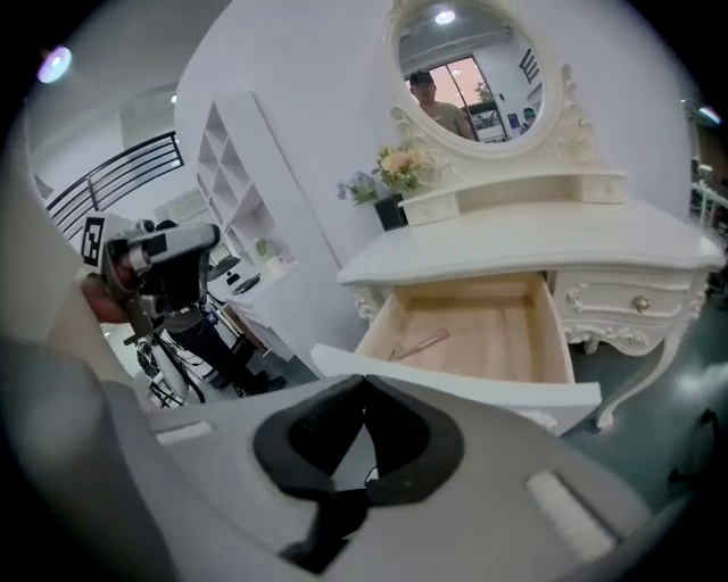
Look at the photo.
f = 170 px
So how far is pixel (496,169) from the open drawer @ (477,331)? Reply in plain English.
The distance is about 52.5 cm.
distance camera pixel (469,201)
Reply in plain English.
Around 49.1 cm.
which one is more distant the open drawer @ (477,331) or pixel (379,172)
Reply in plain English.
The farther one is pixel (379,172).
What depth does the camera see pixel (496,169) at? Reply in plain English.
It's 41.6 cm away.
how far is pixel (469,201) from pixel (488,239) in real life
Reply in plain English.
Around 27.5 cm, point to point.
